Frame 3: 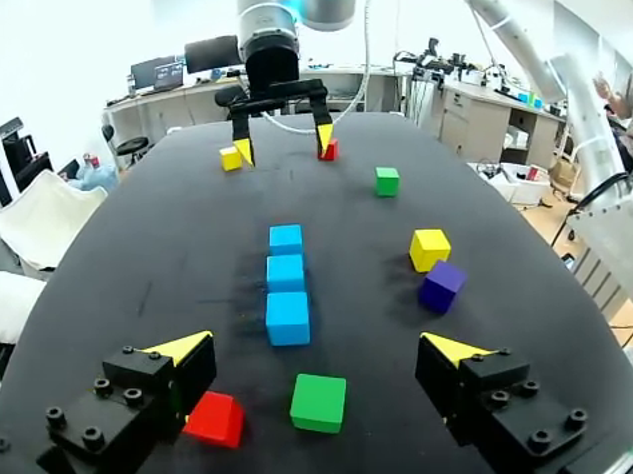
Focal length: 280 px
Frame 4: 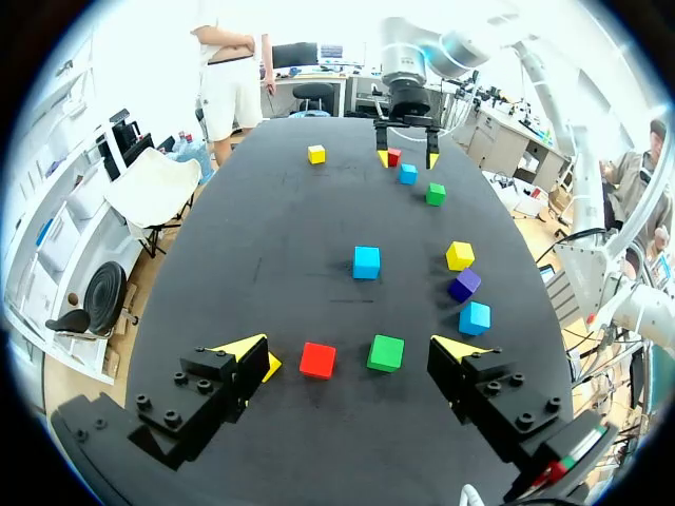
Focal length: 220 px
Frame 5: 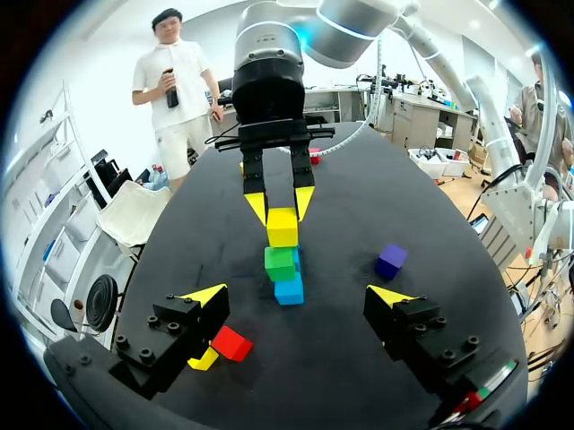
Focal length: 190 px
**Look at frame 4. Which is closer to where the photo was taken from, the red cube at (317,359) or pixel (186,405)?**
pixel (186,405)

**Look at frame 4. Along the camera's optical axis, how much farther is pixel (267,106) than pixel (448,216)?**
about 201.2 centimeters

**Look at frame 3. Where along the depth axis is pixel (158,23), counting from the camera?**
about 207.3 centimeters

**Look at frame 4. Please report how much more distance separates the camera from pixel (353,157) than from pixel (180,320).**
about 25.3 centimeters

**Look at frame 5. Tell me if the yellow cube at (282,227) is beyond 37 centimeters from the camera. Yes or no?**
no

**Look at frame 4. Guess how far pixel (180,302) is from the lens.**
about 24.3 centimeters

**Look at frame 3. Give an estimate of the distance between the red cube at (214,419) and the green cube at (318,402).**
about 6.3 centimeters

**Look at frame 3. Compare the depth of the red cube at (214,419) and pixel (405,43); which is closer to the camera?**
the red cube at (214,419)

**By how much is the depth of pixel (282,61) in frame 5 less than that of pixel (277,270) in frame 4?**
16.4 centimeters

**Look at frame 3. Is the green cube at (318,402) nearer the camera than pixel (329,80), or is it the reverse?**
the green cube at (318,402)

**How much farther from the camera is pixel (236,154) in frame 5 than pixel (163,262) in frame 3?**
31.5 centimeters

